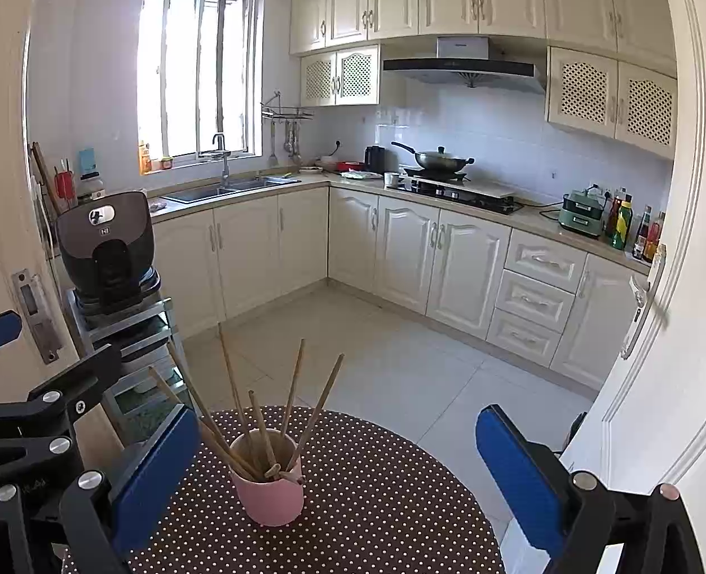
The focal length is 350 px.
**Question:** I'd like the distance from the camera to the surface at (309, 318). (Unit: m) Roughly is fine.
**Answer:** 2.07 metres

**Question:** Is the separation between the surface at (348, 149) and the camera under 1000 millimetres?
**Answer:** no

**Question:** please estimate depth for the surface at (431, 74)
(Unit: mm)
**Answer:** 1715 millimetres

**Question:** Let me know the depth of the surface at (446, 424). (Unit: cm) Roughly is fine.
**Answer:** 136 centimetres

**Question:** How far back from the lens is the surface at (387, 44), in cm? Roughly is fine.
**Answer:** 183 centimetres

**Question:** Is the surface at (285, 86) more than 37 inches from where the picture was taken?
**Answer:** yes

